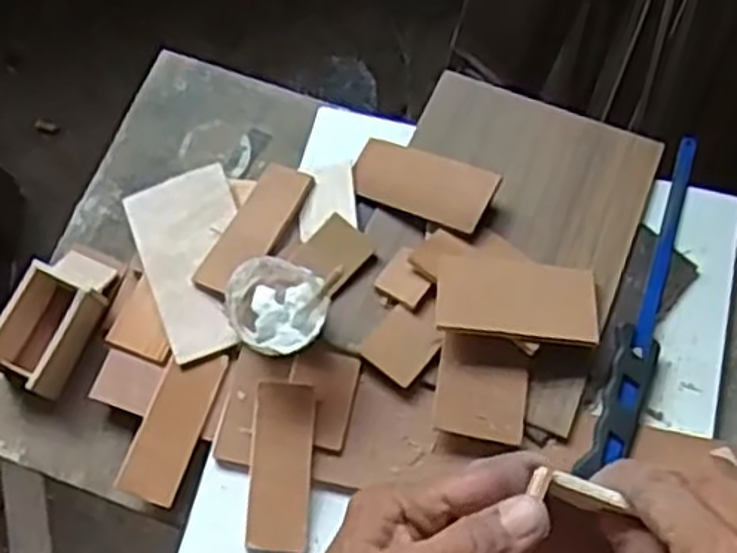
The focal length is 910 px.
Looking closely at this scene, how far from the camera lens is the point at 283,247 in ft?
2.19

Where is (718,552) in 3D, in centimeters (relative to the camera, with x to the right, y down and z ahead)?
(11.3, 8.9, 28.9)

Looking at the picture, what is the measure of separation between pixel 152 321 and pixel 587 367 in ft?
1.02

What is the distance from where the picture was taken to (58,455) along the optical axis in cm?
66.6

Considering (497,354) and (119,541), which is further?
(119,541)

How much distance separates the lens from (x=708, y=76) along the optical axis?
0.95 metres

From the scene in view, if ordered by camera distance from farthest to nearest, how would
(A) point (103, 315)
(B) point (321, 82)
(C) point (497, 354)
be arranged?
(B) point (321, 82) > (A) point (103, 315) > (C) point (497, 354)

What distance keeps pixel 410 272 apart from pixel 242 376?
0.453ft

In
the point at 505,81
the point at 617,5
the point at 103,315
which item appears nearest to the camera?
the point at 103,315

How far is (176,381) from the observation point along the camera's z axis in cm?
64.9

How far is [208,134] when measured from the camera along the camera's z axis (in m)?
0.74

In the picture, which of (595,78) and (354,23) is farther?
(354,23)

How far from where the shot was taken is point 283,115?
2.401 feet

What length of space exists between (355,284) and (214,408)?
13.1 centimetres

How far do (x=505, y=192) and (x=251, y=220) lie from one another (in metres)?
0.19

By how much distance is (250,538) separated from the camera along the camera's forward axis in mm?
606

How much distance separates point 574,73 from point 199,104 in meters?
0.63

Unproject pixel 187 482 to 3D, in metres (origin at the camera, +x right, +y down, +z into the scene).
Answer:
(-0.123, 0.141, 0.629)

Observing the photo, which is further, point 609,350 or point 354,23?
point 354,23

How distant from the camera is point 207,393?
647 millimetres

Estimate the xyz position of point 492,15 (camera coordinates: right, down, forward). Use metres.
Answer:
(0.125, -0.263, 0.912)

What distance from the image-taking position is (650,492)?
32.2cm

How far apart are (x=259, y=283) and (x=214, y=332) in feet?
0.16
